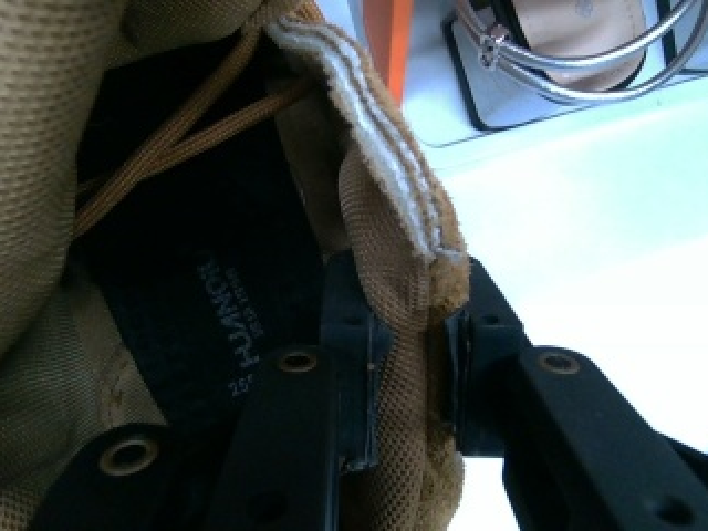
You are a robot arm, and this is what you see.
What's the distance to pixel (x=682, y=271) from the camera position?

About 25.4 cm

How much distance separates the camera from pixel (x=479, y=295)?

About 8.8 cm

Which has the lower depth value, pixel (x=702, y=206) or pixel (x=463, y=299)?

Pixel (x=463, y=299)

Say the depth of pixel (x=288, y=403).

About 6.4 cm

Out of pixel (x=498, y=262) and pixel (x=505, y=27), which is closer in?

Pixel (x=505, y=27)

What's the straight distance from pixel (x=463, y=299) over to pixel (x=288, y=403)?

About 3.8 cm

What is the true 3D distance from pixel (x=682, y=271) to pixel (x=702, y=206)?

About 3.6 cm

